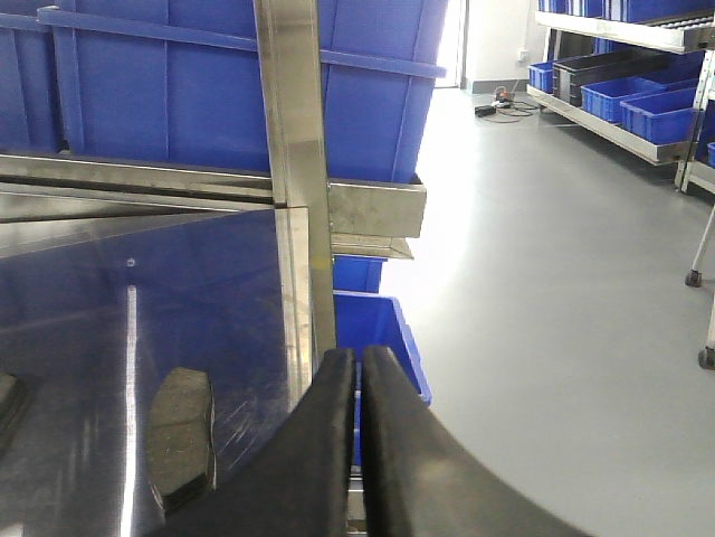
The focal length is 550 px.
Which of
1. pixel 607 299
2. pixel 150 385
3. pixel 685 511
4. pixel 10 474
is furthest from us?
pixel 607 299

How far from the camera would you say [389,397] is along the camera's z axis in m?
0.093

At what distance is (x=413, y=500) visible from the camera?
0.065m

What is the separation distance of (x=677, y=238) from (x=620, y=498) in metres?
1.685

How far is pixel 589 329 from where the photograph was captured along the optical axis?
1967 millimetres

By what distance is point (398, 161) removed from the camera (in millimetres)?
740

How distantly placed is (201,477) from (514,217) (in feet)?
9.125

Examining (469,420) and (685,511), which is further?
(469,420)

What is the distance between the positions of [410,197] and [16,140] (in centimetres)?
51.7

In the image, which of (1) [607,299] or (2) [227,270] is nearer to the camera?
(2) [227,270]

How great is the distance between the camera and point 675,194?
311.6cm

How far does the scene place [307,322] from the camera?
0.432m

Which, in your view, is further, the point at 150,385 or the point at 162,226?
the point at 162,226

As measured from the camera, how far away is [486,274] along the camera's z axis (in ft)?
7.711

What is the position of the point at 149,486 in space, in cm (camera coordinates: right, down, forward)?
(-10.8, 12.2, 28.9)

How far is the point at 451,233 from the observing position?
2.743m

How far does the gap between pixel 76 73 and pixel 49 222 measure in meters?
0.182

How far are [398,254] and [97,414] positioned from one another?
1.636ft

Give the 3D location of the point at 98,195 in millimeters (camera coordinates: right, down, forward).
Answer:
(-300, -66, 645)

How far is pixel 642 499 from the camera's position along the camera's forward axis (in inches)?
52.42

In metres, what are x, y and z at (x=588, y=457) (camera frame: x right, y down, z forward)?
(0.604, 0.536, 1.453)

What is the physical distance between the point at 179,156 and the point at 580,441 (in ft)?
4.322

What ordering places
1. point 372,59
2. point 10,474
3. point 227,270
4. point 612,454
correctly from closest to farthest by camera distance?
point 10,474 < point 227,270 < point 372,59 < point 612,454
